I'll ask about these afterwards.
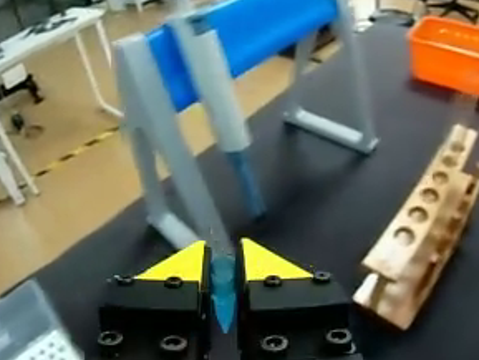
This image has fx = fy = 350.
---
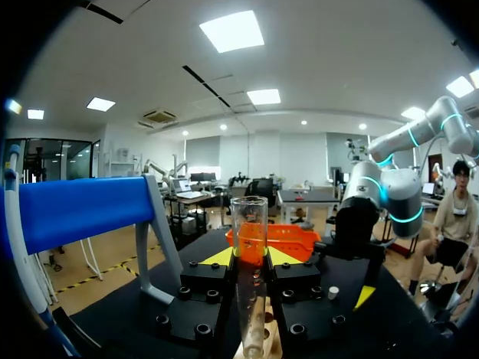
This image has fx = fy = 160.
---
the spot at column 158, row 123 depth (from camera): 4.19 meters
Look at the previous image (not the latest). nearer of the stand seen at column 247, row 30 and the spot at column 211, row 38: the spot at column 211, row 38
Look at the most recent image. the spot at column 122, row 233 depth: 2.36 meters
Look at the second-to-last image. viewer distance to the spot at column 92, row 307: 0.38 meters
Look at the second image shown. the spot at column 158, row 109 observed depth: 3.26 meters
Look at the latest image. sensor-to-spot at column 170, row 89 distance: 2.48 meters
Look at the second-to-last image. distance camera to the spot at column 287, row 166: 0.51 meters
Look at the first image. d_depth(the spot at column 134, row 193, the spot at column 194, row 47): 1.40 meters
